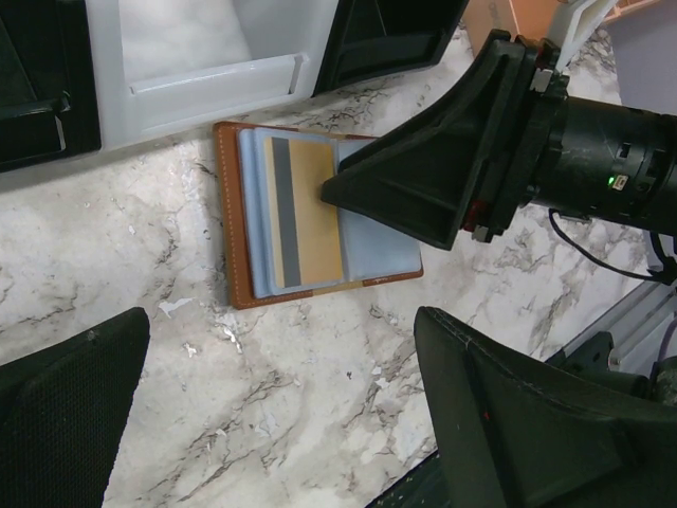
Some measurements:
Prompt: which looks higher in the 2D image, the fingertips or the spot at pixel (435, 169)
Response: The spot at pixel (435, 169).

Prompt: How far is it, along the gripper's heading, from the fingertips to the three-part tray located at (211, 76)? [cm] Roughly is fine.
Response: 12 centimeters.

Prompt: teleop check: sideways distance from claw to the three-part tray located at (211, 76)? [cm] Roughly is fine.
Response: Left by 3 centimeters.

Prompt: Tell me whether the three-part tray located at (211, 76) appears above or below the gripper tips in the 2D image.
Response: Above.

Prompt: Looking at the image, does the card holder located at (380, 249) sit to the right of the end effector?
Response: Yes.

